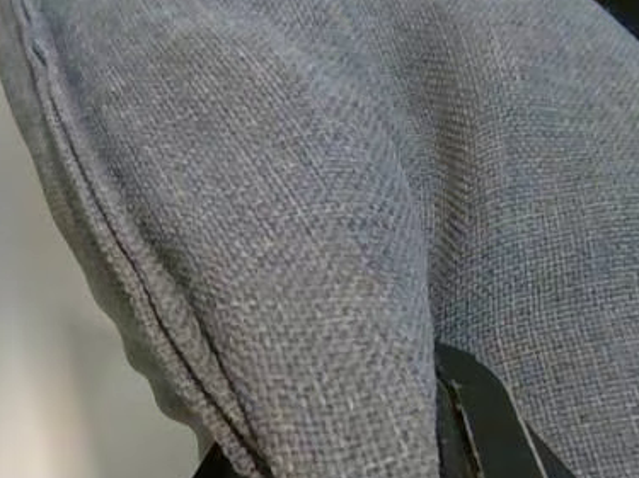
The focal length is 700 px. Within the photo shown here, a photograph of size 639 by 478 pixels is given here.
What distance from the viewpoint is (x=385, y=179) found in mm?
89

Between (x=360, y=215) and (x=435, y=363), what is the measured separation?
19 millimetres

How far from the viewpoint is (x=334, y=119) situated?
0.095 meters

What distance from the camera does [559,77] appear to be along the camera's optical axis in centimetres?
13.0

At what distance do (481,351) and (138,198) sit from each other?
0.053 m

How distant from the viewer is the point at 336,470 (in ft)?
0.205

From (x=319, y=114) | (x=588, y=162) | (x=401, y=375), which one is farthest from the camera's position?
(x=588, y=162)

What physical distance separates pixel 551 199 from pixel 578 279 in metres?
0.014

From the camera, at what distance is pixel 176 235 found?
0.267 feet

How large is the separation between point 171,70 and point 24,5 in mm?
39

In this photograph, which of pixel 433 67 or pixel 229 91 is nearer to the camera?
pixel 229 91

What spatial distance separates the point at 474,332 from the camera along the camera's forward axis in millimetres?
104

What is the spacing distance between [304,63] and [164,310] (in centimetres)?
4.6

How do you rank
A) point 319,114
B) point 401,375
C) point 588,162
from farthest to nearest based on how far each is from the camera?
point 588,162 → point 319,114 → point 401,375

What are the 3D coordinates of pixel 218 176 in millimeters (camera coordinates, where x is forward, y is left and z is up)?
(87, 13, 8)

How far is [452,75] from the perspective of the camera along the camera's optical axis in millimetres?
128

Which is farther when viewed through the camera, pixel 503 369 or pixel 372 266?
pixel 503 369

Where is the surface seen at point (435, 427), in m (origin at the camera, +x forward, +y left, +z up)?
(0.069, -0.011, -0.019)

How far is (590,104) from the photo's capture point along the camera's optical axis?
127 mm

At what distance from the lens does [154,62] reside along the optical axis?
0.341ft

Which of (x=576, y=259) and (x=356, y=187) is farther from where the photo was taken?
(x=576, y=259)

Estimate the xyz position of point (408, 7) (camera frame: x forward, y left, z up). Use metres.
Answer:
(0.136, -0.016, 0.043)

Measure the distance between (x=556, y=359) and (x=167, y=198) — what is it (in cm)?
5.8
